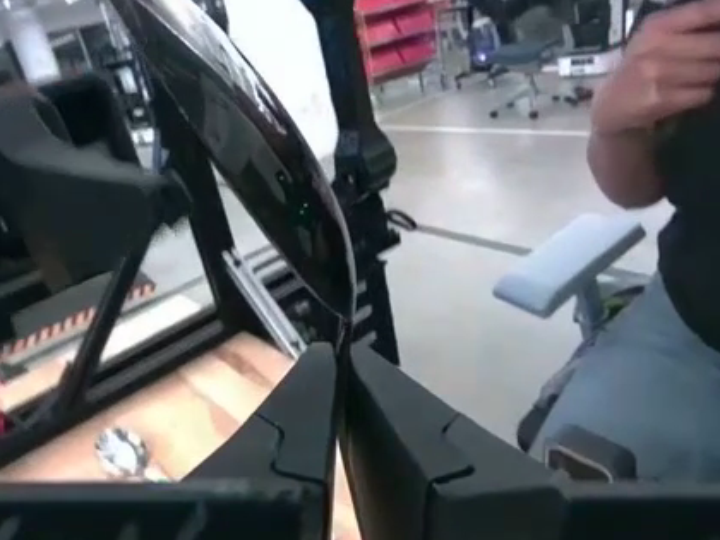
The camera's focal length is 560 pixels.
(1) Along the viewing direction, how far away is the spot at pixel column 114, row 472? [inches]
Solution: about 18.8 inches
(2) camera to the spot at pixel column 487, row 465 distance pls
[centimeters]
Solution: about 6.4 centimeters
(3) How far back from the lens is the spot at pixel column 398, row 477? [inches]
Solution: about 2.8 inches
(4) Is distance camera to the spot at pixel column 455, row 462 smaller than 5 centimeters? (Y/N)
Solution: N
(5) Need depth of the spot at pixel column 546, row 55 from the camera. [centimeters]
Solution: about 455.0 centimeters
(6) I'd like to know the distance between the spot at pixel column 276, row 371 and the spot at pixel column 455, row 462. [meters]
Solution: about 0.545 meters
